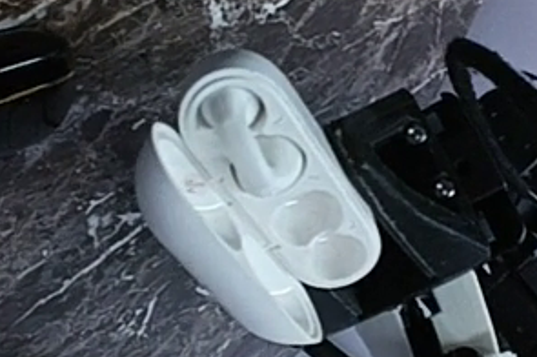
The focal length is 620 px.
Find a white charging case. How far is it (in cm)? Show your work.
Location: (250, 197)
Opposite edges: (189, 271), (324, 136)
Apparent span = sqrt((324 - 189)**2 + (271 - 136)**2) = 191 px
Actual span ~ 4.1 cm
Distance from the camera = focal length * actual span / apparent span = 620 * 4.1 / 191 = 13.3 cm
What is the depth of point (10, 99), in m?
0.189
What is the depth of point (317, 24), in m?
0.377
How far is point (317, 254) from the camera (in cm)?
14.6
